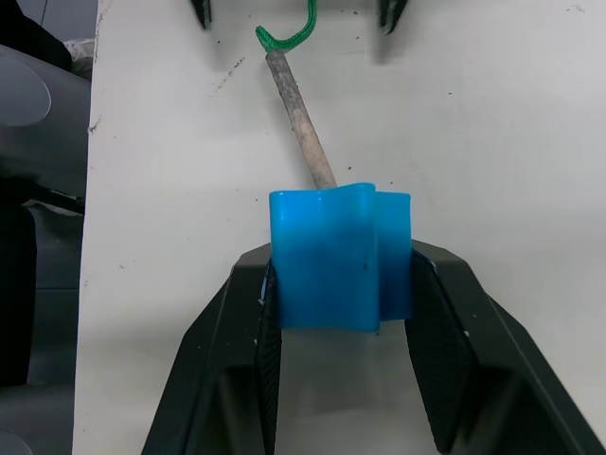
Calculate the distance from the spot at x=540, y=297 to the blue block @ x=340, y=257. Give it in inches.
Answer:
Roughly 2.4 inches
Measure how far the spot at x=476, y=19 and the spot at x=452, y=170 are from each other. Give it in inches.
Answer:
Roughly 2.3 inches
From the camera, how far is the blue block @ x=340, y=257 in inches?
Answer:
Roughly 3.1 inches
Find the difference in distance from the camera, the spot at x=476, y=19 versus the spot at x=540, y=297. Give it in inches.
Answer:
Roughly 1.0 inches
